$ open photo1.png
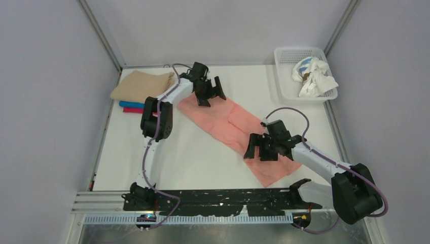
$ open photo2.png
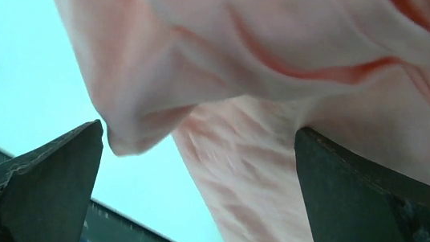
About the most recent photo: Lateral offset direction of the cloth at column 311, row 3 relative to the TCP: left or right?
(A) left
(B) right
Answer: (B)
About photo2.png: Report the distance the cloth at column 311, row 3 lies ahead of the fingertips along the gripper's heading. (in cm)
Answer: 1.1 centimetres
